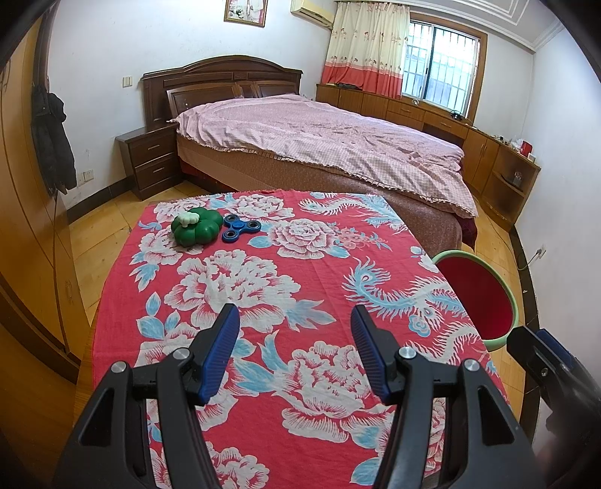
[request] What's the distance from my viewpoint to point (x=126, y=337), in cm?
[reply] Maybe 22.0cm.
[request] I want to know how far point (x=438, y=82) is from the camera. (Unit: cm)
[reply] I'd say 227.2cm.
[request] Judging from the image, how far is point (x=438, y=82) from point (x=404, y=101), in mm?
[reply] Just about 816mm.
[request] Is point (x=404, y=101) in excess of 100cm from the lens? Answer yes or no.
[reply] Yes
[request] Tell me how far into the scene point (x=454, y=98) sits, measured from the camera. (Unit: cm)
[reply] Close to 226.3cm.
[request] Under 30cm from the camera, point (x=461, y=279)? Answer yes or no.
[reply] No
